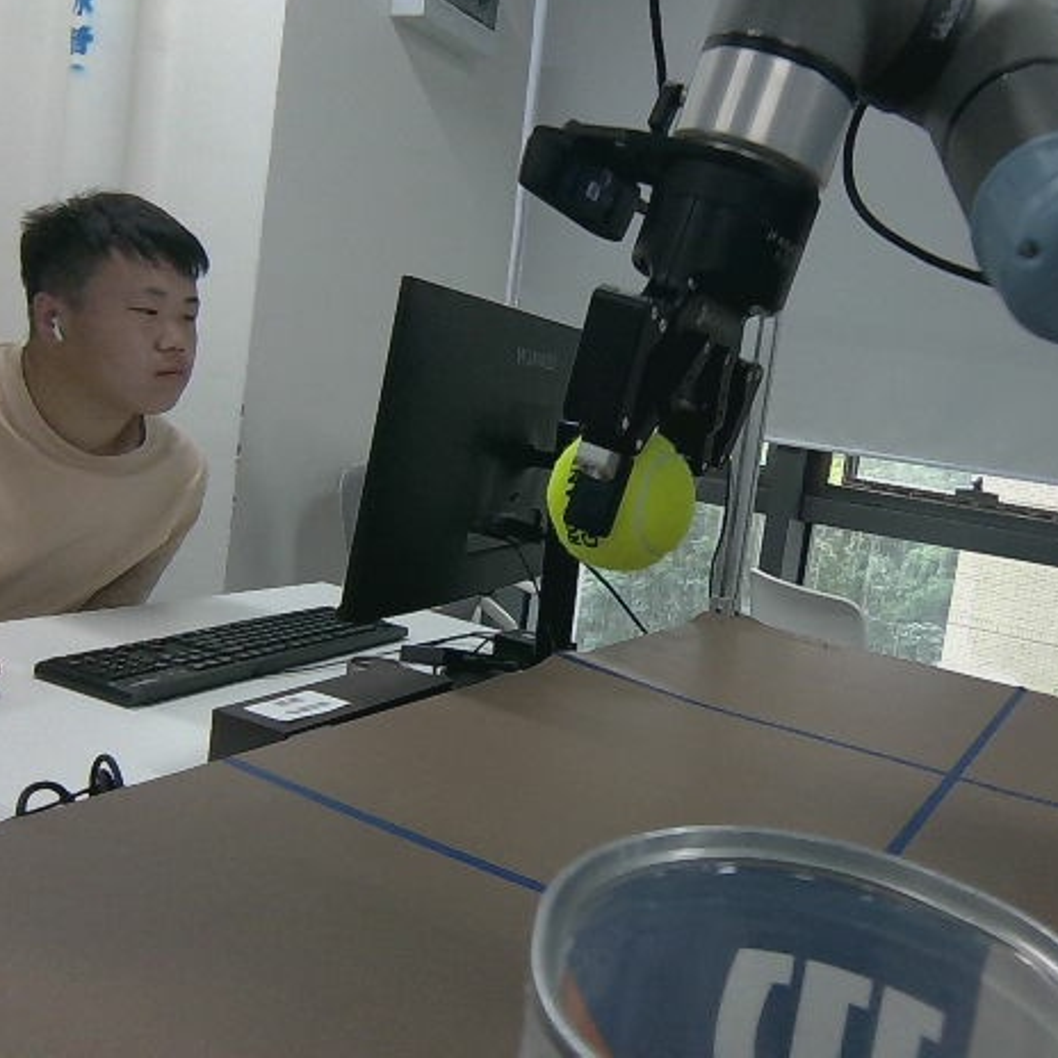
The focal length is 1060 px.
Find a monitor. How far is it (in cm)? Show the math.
Pixel: (450, 527)
Opposite edges: (437, 605), (494, 303)
Size in the image = √((494 - 437)² + (605 - 303)²) = 307 px
Actual size ≈ 31.5 cm
Distance from the camera = focal length × actual size / size in the image = 1060 × 31.5 / 307 = 108.8 cm
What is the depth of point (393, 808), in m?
0.649
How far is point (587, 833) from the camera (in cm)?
66.0
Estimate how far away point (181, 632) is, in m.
1.309
